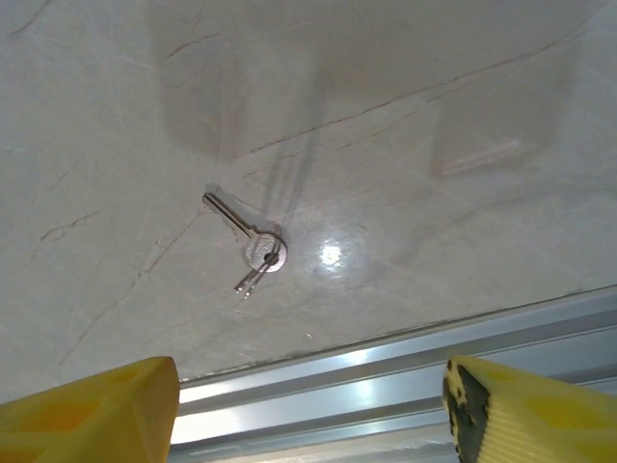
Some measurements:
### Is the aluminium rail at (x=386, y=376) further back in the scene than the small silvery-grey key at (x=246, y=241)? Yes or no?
yes

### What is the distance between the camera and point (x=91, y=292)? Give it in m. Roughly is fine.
About 0.17 m from the camera.

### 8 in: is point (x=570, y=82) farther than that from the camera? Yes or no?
no

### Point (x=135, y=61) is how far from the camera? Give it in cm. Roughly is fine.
Approximately 12 cm.

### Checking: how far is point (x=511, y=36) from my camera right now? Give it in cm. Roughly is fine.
Depth: 11 cm.

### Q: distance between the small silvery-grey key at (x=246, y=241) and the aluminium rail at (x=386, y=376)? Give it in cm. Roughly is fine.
Looks like 9 cm.

